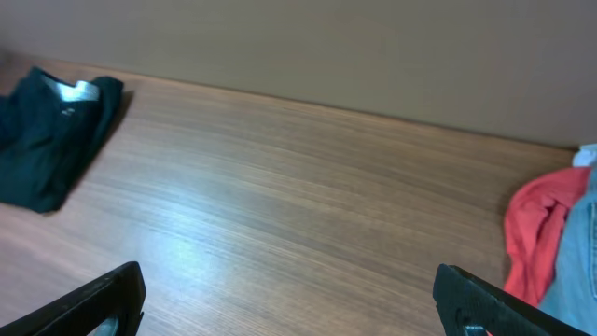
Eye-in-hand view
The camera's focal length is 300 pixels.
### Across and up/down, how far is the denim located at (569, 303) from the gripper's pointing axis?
To center the denim located at (569, 303) on the tool axis, the gripper moves 10.7 inches to the right and 6.9 inches down.

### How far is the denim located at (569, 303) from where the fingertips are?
About 14.0 inches from the denim located at (569, 303).

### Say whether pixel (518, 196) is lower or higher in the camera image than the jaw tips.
In the camera image, pixel (518, 196) appears higher than the jaw tips.

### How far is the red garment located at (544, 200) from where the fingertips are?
About 15.9 inches from the red garment located at (544, 200).

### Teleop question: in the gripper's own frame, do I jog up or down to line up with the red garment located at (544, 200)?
In the end effector's frame, pointing straight at the red garment located at (544, 200) requires the gripper to move down.

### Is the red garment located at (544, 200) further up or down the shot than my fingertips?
The red garment located at (544, 200) is further up in the shot.

